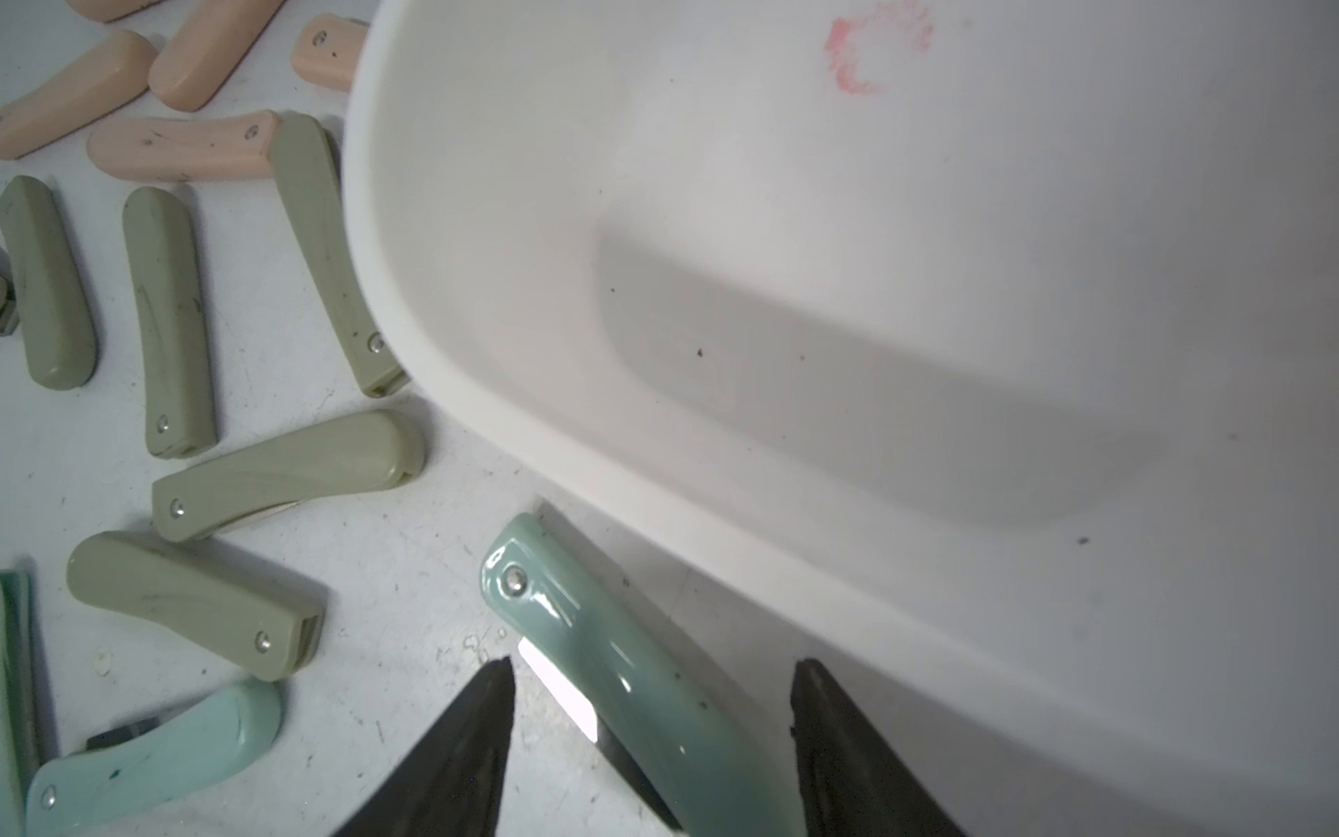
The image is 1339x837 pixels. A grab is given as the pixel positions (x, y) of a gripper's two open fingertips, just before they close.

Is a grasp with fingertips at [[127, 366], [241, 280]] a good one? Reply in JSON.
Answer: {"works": true}

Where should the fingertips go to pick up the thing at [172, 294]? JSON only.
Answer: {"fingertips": [[126, 358], [241, 262]]}

